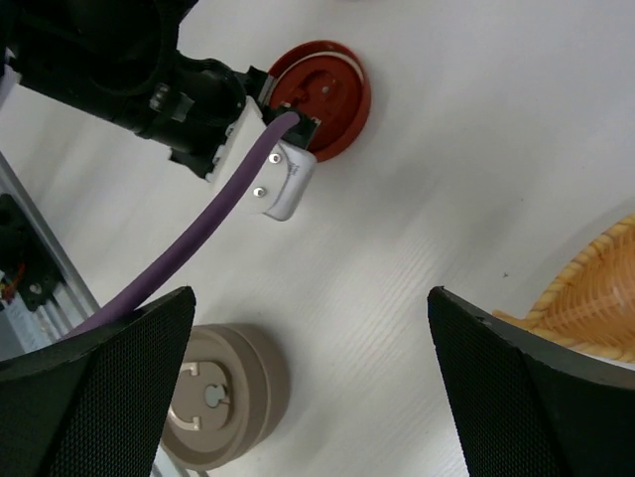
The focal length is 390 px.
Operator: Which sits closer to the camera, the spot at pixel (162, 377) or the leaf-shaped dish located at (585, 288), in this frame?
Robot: The spot at pixel (162, 377)
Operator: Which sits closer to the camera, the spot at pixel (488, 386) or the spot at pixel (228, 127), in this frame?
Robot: The spot at pixel (488, 386)
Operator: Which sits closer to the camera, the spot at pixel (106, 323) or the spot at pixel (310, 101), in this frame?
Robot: The spot at pixel (106, 323)
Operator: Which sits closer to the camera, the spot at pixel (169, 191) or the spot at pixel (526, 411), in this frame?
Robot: The spot at pixel (526, 411)
